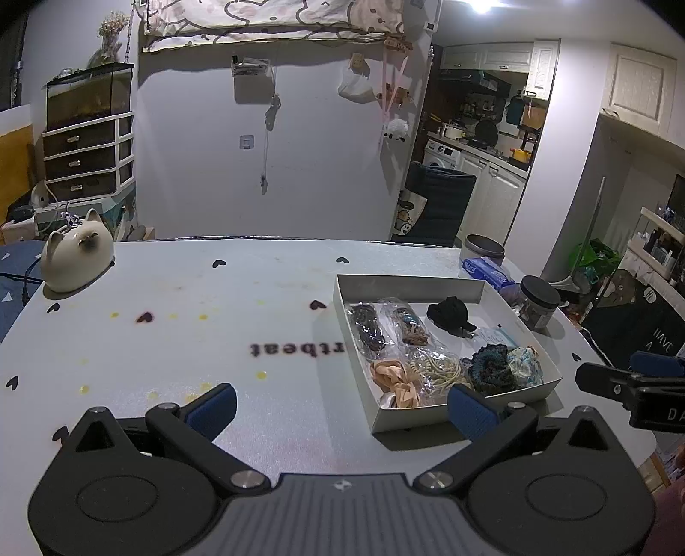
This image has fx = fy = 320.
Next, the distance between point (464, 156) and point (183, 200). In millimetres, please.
2343mm.
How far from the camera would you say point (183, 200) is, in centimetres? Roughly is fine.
115cm.
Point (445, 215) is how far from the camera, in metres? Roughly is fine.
1.52m.
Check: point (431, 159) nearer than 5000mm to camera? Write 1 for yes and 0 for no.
1
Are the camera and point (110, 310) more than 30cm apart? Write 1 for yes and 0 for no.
1
